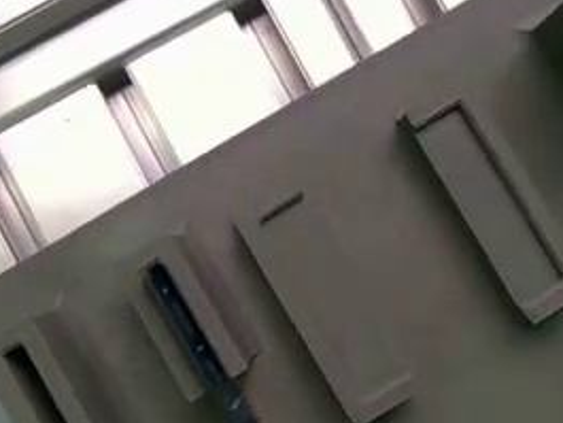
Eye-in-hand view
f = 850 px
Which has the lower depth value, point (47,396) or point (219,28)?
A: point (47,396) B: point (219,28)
A
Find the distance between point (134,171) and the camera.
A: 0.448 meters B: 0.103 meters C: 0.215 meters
C
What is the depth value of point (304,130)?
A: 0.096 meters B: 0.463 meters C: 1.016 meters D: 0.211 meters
D
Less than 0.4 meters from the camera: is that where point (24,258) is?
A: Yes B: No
A
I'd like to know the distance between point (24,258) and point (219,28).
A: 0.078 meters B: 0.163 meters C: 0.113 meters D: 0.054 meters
A
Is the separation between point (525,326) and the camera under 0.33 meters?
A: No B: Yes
B
